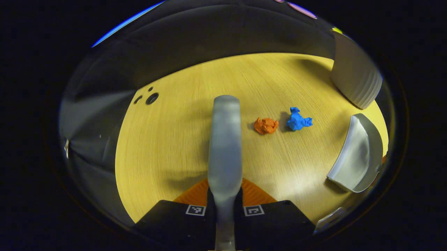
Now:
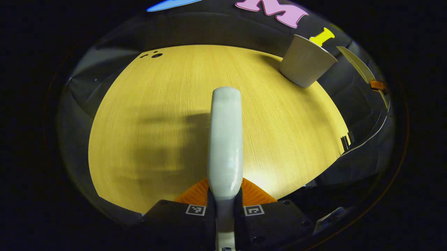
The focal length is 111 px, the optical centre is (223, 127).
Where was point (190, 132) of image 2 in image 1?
hidden
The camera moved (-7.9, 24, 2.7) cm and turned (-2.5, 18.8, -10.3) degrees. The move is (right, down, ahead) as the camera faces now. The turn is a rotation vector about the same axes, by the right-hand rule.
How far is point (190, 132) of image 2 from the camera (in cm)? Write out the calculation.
Match in image 1: hidden, so can't triangulate
Estimated depth ≈ 21.1 cm
